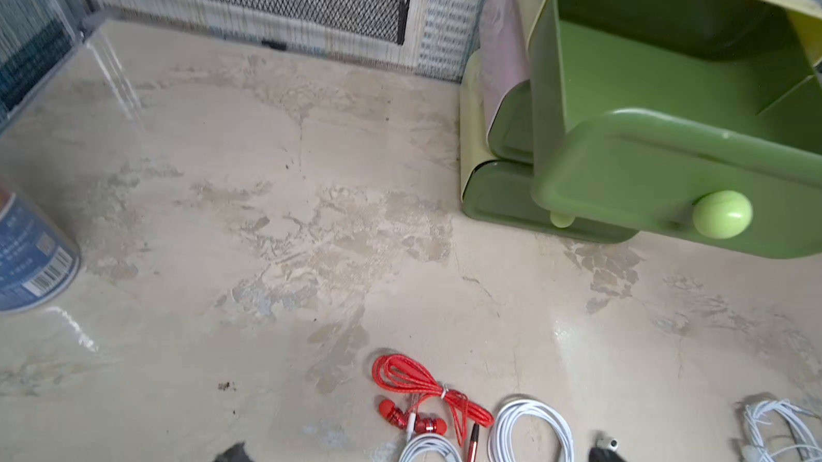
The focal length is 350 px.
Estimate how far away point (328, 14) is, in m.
0.46
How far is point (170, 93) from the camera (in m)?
0.39
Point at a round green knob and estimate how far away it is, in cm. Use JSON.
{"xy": [723, 211], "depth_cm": 17.5}
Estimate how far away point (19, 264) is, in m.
0.23
